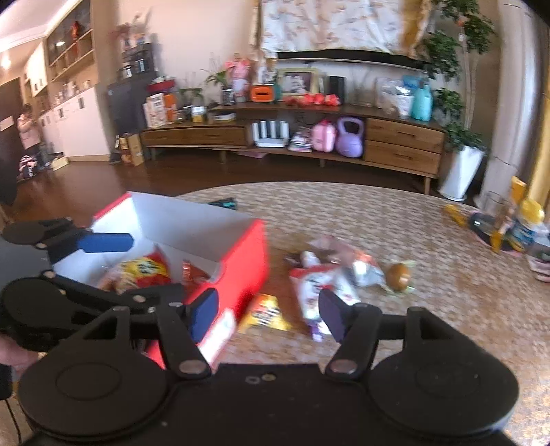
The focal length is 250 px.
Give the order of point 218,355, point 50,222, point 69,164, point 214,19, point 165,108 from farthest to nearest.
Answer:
point 69,164 → point 165,108 → point 214,19 → point 218,355 → point 50,222

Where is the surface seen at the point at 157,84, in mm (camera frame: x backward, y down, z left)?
(-1965, -1412, 1055)

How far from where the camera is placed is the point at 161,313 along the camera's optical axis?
0.281 feet

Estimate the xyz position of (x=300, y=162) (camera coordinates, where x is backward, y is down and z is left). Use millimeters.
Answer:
(-1919, -548, -244)

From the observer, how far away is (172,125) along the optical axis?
2.03 meters

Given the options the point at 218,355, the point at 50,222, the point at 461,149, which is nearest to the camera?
the point at 50,222

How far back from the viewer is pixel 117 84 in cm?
189.9

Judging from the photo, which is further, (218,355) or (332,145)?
(332,145)

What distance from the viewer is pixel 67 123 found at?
2.55 m

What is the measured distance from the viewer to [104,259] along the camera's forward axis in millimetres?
391

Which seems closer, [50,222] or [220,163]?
[50,222]

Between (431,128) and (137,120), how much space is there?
2.46 m

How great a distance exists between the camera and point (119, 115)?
6.962ft

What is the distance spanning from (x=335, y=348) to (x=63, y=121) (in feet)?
13.93

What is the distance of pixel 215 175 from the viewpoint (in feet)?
6.21

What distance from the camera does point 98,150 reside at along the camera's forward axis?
2548 mm

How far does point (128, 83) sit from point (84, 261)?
233.9 centimetres

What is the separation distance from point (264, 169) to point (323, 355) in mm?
1717

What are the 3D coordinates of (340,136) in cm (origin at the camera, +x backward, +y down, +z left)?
(-154.9, -63.7, -46.3)

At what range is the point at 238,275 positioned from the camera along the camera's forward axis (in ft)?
0.94

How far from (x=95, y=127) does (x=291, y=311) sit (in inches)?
126.27

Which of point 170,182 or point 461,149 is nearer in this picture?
point 461,149

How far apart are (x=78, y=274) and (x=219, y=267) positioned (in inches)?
11.18
